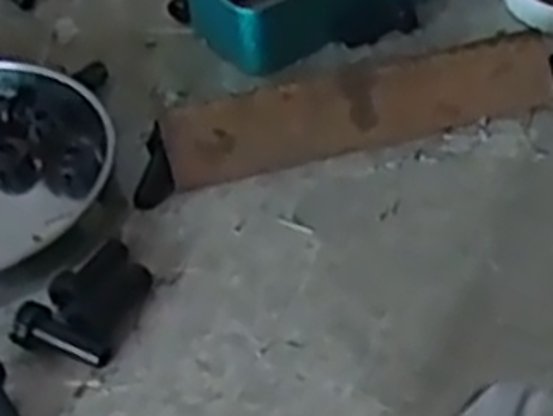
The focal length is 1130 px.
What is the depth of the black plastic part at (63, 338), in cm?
42.7
